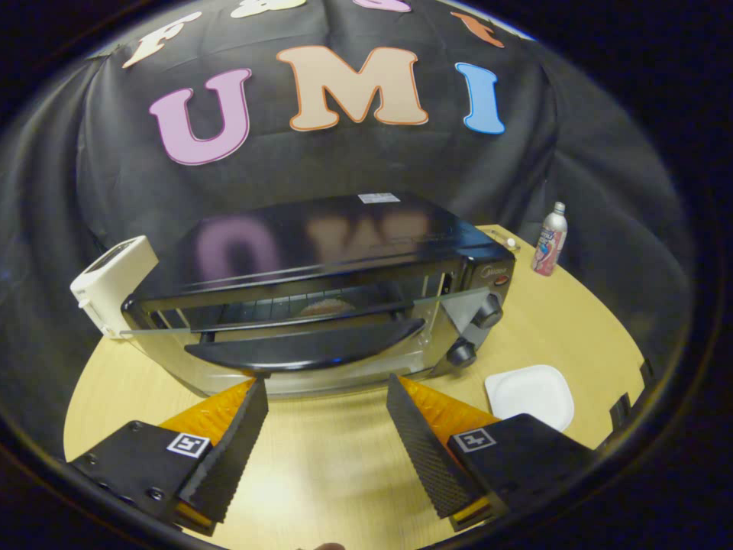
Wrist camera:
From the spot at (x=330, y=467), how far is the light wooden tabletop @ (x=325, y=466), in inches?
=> 0.2 inches
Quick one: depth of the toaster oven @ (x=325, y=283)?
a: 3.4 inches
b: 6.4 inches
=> b
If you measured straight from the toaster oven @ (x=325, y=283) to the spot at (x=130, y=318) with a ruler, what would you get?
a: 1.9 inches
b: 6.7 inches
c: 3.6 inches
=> b
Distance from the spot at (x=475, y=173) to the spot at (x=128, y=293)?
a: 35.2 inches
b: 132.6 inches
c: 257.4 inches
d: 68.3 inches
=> a
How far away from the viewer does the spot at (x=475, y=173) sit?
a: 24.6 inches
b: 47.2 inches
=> a
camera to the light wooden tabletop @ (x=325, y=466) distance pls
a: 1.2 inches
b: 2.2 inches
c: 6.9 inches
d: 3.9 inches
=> c
